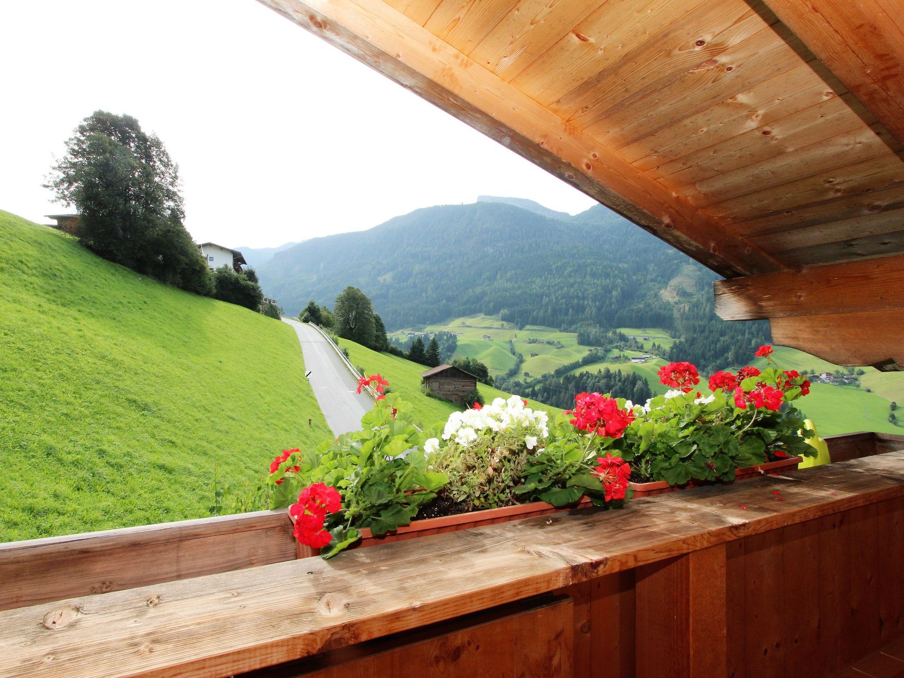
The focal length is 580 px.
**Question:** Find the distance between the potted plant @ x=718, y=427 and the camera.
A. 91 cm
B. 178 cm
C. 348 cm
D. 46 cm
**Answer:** B

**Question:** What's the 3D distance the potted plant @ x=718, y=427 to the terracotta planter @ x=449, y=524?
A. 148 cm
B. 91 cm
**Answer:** B

